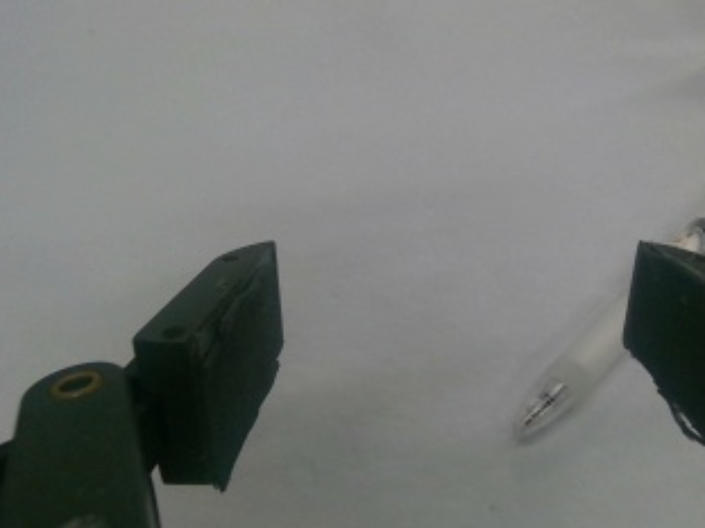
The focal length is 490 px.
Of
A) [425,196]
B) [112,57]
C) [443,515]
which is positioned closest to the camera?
[443,515]

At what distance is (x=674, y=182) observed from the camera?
17.1cm

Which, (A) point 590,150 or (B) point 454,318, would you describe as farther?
(A) point 590,150

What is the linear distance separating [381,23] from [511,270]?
5.63 inches

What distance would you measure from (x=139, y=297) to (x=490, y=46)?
180mm

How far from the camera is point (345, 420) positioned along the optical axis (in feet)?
0.41

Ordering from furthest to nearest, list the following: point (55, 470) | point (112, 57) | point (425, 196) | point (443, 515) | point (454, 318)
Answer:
point (112, 57)
point (425, 196)
point (454, 318)
point (443, 515)
point (55, 470)

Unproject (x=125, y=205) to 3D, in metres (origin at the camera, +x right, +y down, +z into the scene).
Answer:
(-0.073, -0.019, 0.167)

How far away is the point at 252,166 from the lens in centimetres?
17.7

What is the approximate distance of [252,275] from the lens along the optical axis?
85mm

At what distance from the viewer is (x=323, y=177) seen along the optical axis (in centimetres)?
17.3

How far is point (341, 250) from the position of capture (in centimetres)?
15.5

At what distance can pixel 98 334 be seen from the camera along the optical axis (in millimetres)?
141

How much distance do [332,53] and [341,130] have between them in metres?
0.05

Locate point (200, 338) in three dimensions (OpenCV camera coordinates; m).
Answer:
(-0.020, 0.010, 0.068)

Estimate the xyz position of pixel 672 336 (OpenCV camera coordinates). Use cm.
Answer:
(5.5, 1.2, 7.8)

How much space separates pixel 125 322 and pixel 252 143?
0.08 m

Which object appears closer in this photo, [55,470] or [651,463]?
[55,470]

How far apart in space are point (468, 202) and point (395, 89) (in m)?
0.07

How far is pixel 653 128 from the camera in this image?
0.19m

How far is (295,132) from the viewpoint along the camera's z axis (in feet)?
0.61

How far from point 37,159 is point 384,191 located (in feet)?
0.39

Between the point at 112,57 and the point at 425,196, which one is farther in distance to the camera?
the point at 112,57
